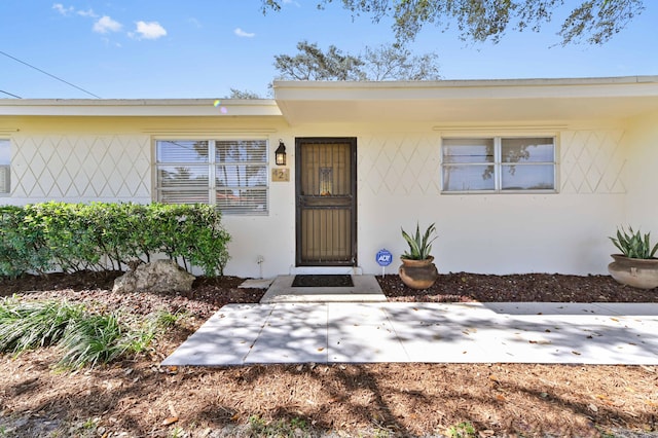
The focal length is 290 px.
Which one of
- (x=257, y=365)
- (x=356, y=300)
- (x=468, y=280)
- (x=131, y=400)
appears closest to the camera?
(x=131, y=400)

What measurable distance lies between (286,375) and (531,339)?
7.47 ft

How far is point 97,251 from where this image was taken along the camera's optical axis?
4094mm

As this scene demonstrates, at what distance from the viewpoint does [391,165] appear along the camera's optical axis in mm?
5016

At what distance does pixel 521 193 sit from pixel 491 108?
167 cm

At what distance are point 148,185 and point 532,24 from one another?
7.11 m

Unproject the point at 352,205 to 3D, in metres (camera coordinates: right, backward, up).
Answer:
(0.40, -5.12, 0.24)

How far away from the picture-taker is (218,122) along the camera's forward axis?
4.94 m

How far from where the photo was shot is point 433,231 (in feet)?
16.5

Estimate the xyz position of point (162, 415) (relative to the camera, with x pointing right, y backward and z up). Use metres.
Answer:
(-0.99, -1.75, -1.17)

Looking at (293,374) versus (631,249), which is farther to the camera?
(631,249)

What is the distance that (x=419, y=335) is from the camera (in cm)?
283

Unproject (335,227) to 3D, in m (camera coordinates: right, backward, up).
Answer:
(0.12, -5.20, -0.15)

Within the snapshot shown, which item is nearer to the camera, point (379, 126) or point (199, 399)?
point (199, 399)

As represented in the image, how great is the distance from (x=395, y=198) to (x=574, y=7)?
420 centimetres

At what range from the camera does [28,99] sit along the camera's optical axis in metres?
4.39

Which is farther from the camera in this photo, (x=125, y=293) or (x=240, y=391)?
(x=125, y=293)

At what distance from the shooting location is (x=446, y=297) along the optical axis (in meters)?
3.93

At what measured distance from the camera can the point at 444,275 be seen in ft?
16.2

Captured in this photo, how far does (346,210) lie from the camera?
5172mm

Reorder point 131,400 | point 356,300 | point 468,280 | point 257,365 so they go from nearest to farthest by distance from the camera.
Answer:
point 131,400
point 257,365
point 356,300
point 468,280

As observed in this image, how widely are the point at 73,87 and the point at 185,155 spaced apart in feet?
45.2

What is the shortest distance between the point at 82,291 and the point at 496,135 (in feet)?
22.2
